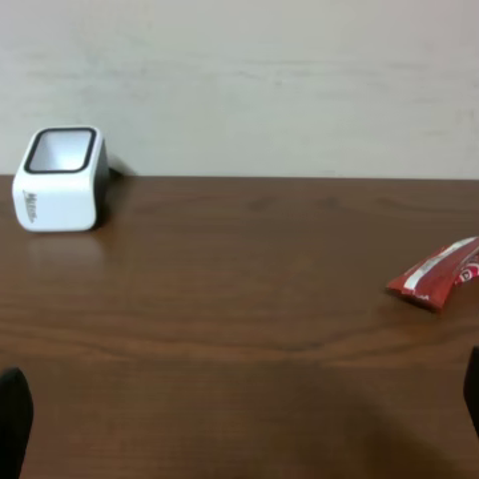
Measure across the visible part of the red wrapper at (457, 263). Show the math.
True size ≈ 3.8 cm
Edges: (446, 246), (469, 279)
Apparent size = √((469 - 446)² + (279 - 246)²) = 40 px
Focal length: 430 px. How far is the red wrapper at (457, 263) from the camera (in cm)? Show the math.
Depth = focal length × true size / apparent size = 430 × 3.8 / 40 = 40.9 cm
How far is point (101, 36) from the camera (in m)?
0.53
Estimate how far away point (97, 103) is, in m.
0.57
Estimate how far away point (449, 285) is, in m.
0.37
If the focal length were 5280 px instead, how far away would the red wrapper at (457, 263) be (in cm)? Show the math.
Depth = focal length × true size / apparent size = 5280 × 3.8 / 40 = 501.6 cm
